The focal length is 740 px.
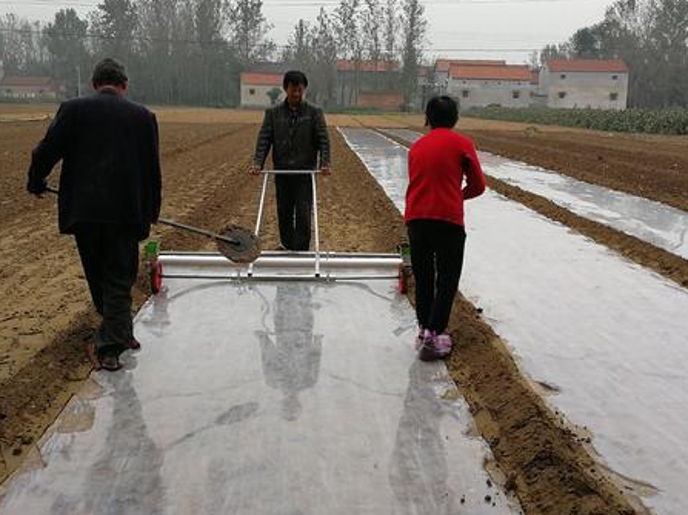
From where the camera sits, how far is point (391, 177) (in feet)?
52.8

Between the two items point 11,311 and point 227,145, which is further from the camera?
point 227,145

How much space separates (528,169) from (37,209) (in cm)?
1204

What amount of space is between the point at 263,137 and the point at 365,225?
10.6 feet

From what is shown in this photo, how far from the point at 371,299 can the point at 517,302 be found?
48.4 inches

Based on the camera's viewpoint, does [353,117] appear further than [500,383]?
Yes

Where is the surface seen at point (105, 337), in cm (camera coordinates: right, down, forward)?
(-147, 49, 458)

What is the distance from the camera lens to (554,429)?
3.72 metres

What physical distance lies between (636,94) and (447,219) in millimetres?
82020

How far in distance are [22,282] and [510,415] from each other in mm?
4611

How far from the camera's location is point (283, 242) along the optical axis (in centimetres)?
739

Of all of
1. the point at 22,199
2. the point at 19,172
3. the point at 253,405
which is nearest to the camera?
the point at 253,405

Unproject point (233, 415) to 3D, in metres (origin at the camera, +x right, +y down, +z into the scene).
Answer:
(-0.57, 0.82, 3.86)

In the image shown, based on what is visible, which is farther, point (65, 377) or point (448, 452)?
point (65, 377)

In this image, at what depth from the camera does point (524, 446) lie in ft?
11.8

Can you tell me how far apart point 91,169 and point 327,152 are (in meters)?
2.65

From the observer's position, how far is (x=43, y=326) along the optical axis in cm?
530

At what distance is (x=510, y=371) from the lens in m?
4.55

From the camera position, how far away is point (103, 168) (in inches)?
175

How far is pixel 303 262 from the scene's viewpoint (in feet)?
22.4

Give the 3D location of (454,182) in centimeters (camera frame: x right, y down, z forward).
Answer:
(71, -49, 474)

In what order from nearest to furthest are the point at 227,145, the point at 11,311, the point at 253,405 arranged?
the point at 253,405
the point at 11,311
the point at 227,145

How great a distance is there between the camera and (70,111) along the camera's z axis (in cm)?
437
